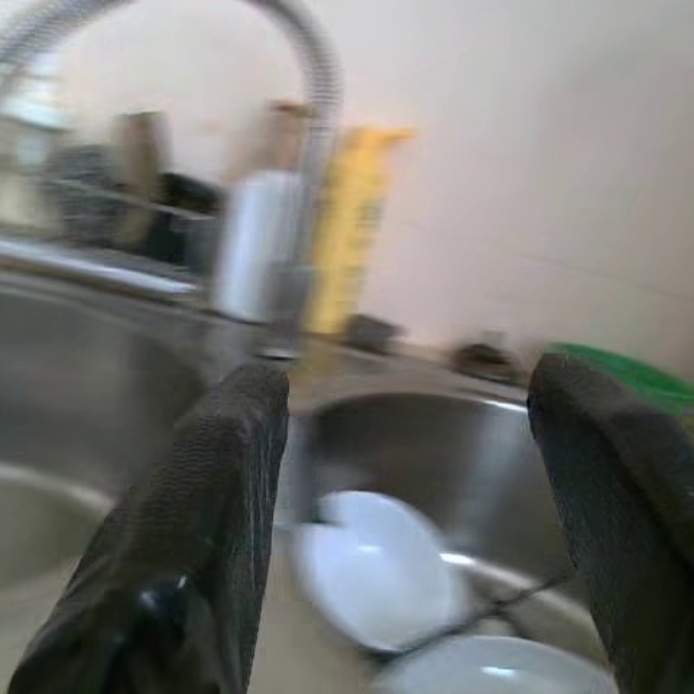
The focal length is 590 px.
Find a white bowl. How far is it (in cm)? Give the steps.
Location: (373, 570)
Edge pixels: (337, 493), (411, 642)
Apparent size = √((411 − 337)² + (642 − 493)²) = 166 px
Real size ≈ 11.2 cm
Distance = focal length × real size ÷ apparent size = 590 × 11.2 ÷ 166 = 39.8 cm
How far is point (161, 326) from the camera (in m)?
0.468
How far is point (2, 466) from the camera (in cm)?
47.4
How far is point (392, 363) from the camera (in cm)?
52.5
